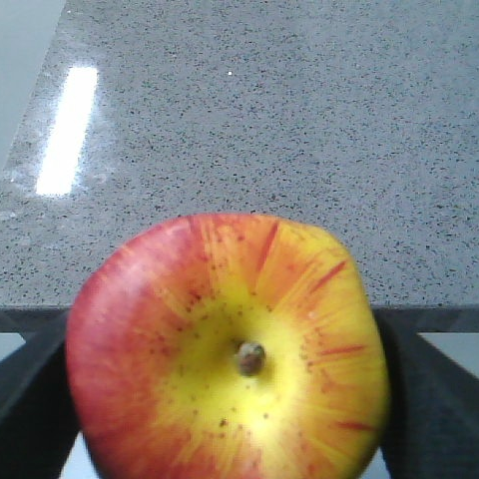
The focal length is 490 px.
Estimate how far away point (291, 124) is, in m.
0.428
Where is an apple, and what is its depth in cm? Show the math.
Position in the image: (225, 351)
Edge pixels: (66, 346), (381, 346)
Size in the image = 381 - 66 = 315 px
Actual size: about 5.8 cm
Depth = focal length * actual size / size in the image = 490 * 5.8 / 315 = 9.0 cm
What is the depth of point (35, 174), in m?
0.391
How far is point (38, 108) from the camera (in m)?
0.440
